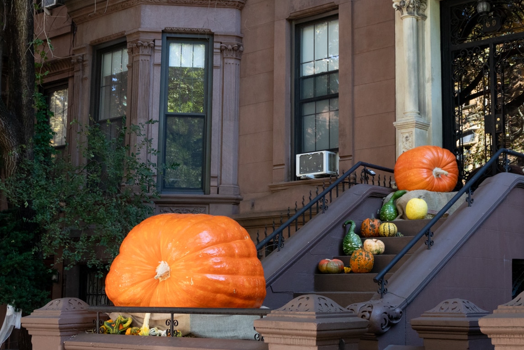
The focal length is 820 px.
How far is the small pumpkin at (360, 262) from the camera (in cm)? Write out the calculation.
Opposite edges: (361, 248), (361, 273)
Physical size: about 28.4 cm
Size in the image = 273 - 248 = 25 px
Depth = focal length * physical size / size in the image = 820 * 28.4 / 25 = 931.5 cm
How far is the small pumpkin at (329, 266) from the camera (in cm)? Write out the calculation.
Opposite edges: (317, 266), (344, 265)
Physical size: about 31.0 cm
Size in the image = sqrt((344 - 317)^2 + (266 - 265)^2) = 27 px
Depth = focal length * physical size / size in the image = 820 * 31.0 / 27 = 941.5 cm
